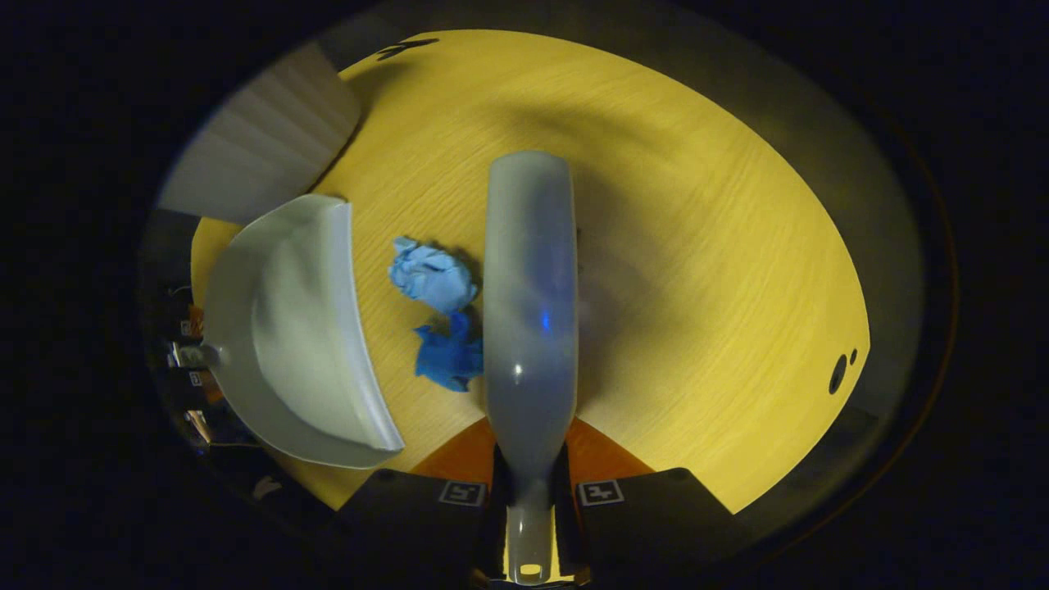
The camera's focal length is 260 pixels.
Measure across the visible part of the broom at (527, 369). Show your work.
True size ≈ 3.5 cm
Edges: (484, 370), (577, 369)
Size in pixels = √((577 - 484)² + (370 - 369)²) = 93 px
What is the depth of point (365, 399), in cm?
14.2
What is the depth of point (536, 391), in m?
0.09
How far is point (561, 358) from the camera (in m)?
0.09
